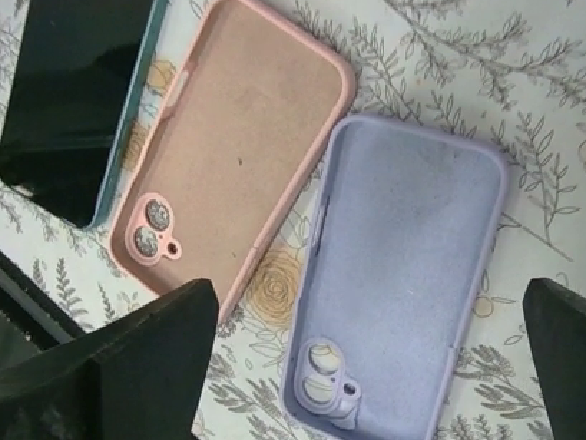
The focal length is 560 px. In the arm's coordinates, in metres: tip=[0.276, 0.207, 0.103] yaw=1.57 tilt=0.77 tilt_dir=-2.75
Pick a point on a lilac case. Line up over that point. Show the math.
Lilac case: pixel (410, 202)
Where the gripper would land: (446, 232)
Offset right in the image ≈ -0.016 m
Offset up in the image ≈ 0.012 m
Image right, in the arm's axes = (cos(yaw), sin(yaw)) = (cos(1.57), sin(1.57)) = (0.001, 1.000)
Image up, in the arm's axes = (-sin(yaw), cos(yaw)) = (-1.000, 0.001)
Move = offset right × image right + offset up × image up = -0.016 × (0.001, 1.000) + 0.012 × (-1.000, 0.001) = (-0.012, -0.016) m
Target = tip + move = (0.276, 0.207) + (-0.012, -0.016) = (0.264, 0.191) m
Distance to move = √((-0.012)² + (-0.016)²) = 0.02000 m
Lined up before the move (within 0.02 m)? 0.02000 ≥ 0.02, so no
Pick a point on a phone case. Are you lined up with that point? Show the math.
Phone case: pixel (257, 98)
Where the gripper would land: (446, 232)
Offset right in the image ≈ -0.086 m
Offset up in the image ≈ 0.057 m
Image right, in the arm's axes = (cos(yaw), sin(yaw)) = (cos(1.57), sin(1.57)) = (0.001, 1.000)
Image up, in the arm's axes = (-sin(yaw), cos(yaw)) = (-1.000, 0.001)
Move = offset right × image right + offset up × image up = -0.086 × (0.001, 1.000) + 0.057 × (-1.000, 0.001) = (-0.057, -0.086) m
Target = tip + move = (0.276, 0.207) + (-0.057, -0.086) = (0.219, 0.121) m
Distance to move = √((-0.057)² + (-0.086)²) = 0.103 m
Lined up (within 0.02 m)? 0.103 ≥ 0.02, so no
